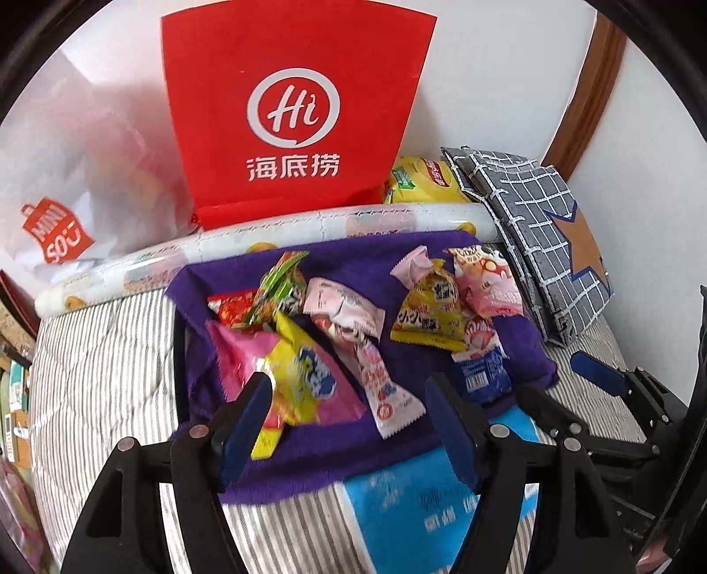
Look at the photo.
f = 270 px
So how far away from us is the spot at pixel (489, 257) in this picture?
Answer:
about 9.1 inches
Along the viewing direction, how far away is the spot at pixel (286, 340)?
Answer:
about 6.8 inches
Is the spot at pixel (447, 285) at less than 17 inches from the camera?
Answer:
yes
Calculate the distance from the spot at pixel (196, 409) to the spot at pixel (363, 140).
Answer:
about 11.2 inches
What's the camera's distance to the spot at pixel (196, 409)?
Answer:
about 6.7 inches
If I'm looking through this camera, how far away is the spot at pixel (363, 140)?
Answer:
about 9.3 inches
